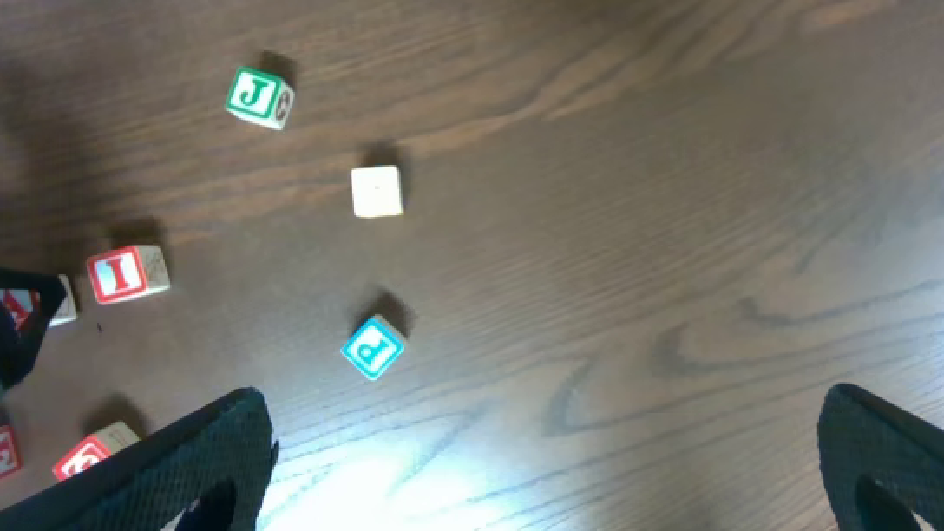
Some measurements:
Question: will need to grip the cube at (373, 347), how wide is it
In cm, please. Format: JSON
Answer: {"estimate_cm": 3.4}

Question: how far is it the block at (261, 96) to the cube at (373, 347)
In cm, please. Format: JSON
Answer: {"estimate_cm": 18.1}

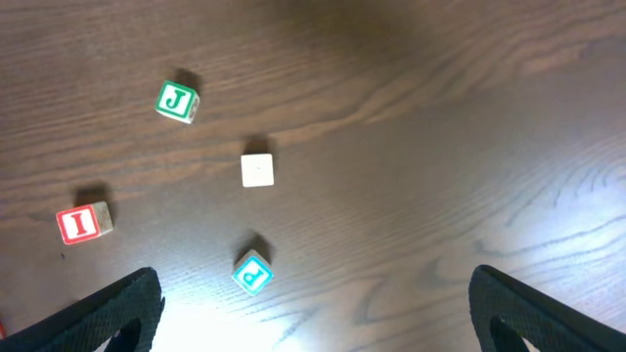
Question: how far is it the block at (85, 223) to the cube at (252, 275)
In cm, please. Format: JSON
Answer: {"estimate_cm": 15.9}

